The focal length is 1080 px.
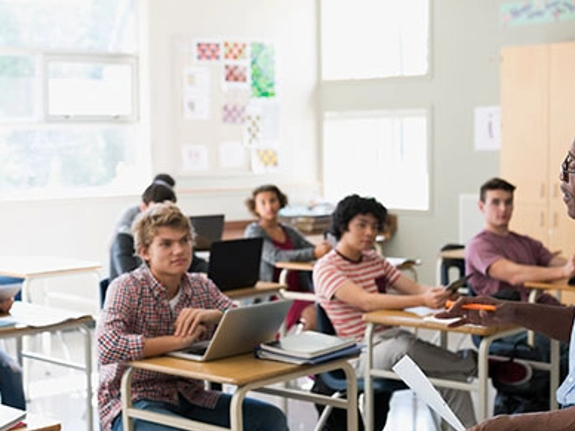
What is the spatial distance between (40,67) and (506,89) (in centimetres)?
356

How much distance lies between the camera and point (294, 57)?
982 centimetres

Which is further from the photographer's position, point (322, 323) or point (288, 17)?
point (288, 17)

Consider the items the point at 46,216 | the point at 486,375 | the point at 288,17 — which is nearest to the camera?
the point at 486,375

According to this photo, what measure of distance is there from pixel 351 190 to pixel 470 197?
4.29 ft

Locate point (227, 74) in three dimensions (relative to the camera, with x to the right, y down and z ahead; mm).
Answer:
(-512, -1199, 9208)

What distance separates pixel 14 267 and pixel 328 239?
1.90m

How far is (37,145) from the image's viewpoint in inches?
325

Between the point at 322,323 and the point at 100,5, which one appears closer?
the point at 322,323

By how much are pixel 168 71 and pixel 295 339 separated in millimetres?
5574

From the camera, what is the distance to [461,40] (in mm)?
9023

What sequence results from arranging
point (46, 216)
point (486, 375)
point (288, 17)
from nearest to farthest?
point (486, 375)
point (46, 216)
point (288, 17)

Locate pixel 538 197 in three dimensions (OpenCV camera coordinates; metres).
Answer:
(1.85, -0.13, 8.23)

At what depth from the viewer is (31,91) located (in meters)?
8.19

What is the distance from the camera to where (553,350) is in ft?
14.5

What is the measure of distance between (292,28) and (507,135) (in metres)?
2.38

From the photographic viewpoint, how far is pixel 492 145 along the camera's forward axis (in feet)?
29.1

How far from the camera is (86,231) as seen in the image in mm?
8277

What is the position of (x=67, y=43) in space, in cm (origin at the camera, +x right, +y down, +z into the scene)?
(-173, -135, 838)

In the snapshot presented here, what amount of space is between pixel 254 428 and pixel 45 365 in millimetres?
3521

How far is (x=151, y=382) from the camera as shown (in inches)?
138

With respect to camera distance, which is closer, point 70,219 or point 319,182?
point 70,219

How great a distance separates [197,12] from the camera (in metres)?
9.00
